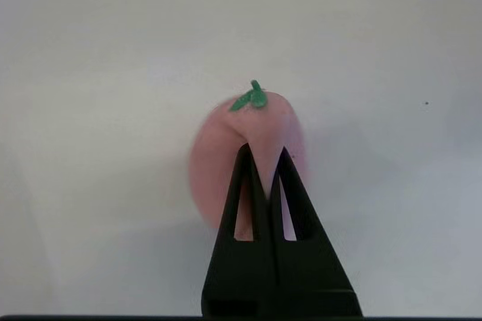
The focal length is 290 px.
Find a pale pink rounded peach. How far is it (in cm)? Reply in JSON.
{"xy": [217, 148], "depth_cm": 15.6}
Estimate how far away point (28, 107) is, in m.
0.147
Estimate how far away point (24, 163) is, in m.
0.148
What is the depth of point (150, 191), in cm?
15.7
